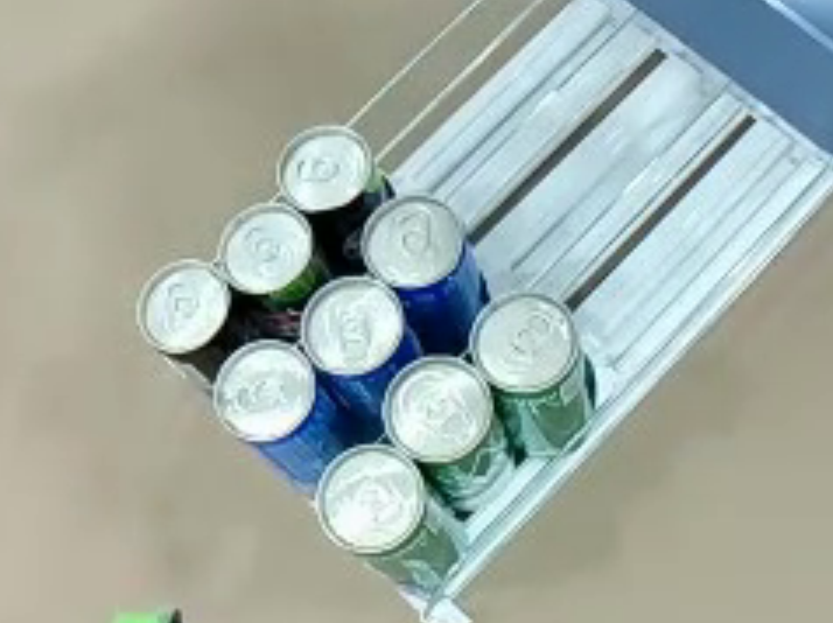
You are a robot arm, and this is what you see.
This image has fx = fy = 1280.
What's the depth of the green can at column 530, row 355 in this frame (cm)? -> 60.1
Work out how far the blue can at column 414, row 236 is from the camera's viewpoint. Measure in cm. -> 63.1
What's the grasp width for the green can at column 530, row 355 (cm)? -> 4.4
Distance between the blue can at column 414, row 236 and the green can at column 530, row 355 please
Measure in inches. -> 3.4
